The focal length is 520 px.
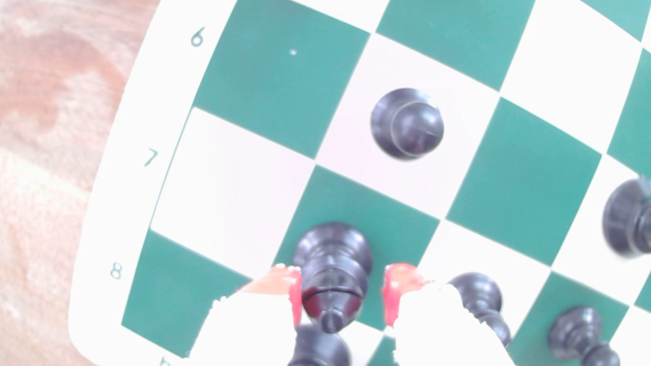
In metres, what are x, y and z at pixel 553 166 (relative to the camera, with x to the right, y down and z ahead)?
(0.063, -0.004, 0.132)

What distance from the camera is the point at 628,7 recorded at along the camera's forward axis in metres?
0.121

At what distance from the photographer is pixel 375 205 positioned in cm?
13.7

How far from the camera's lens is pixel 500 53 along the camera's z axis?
127mm

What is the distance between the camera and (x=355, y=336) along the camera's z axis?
0.145 meters

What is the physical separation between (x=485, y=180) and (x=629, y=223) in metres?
0.046

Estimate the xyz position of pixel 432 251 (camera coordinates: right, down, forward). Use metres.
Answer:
(0.029, 0.019, 0.138)

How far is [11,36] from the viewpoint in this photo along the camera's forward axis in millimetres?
136

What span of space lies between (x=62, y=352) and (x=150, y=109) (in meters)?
0.097

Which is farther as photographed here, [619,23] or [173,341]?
[173,341]

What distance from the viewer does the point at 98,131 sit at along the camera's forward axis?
139 millimetres

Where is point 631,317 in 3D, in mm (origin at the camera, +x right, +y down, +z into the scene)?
(101, 46, 138)

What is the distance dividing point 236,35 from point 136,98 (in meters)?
0.034

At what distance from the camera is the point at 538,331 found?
140mm

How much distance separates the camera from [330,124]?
13.4cm

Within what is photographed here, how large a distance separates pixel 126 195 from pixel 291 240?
0.165 ft

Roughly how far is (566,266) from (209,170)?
0.107 m

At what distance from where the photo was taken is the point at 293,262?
0.135 meters

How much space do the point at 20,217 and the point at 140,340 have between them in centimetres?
6.0

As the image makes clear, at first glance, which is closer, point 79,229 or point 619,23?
point 619,23
